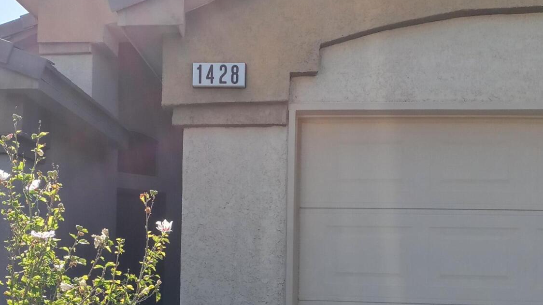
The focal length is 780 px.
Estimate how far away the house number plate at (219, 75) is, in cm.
424.6
